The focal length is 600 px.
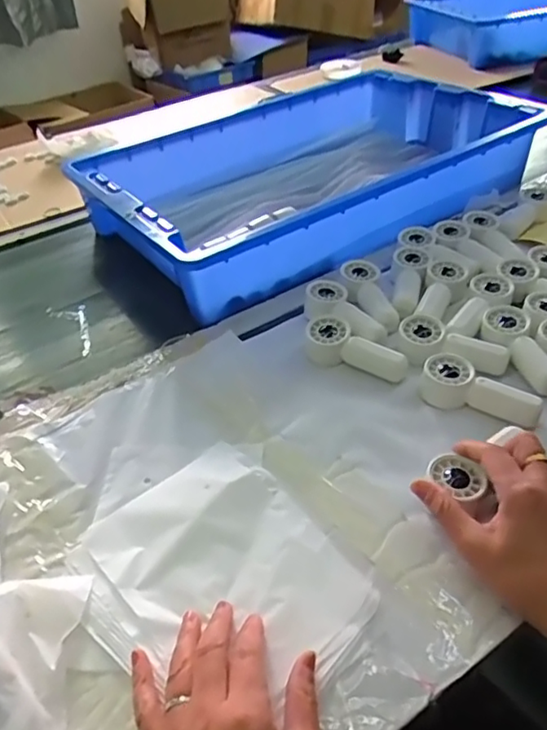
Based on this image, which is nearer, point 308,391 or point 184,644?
point 184,644

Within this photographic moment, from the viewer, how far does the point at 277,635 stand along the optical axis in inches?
16.17

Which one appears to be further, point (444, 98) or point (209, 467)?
point (444, 98)

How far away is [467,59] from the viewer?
1.48 metres

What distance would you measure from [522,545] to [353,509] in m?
0.14

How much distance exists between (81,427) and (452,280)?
438 mm

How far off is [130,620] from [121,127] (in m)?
1.23

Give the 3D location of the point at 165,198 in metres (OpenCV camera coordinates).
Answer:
(-0.173, -0.265, 0.952)

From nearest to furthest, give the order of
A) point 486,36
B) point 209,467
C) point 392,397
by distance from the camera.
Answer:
point 209,467 < point 392,397 < point 486,36

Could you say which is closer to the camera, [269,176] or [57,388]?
[57,388]

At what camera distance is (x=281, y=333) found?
68.5 cm

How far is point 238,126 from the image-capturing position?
1035 mm

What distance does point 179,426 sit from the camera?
57.6 centimetres

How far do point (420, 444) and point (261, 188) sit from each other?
2.069 ft

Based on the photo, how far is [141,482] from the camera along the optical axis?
1.728 ft

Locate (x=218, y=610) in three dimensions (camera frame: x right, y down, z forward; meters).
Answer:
(-0.039, 0.171, 0.416)

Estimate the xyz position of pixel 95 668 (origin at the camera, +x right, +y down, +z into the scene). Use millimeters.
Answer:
(-121, 206, 406)

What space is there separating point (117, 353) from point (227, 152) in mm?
491

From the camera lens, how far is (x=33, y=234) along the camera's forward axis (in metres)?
0.97

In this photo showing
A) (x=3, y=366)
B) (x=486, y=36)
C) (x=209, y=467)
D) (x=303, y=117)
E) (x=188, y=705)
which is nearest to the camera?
(x=188, y=705)

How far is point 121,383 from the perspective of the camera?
64.0cm

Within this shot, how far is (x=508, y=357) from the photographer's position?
59.2 centimetres
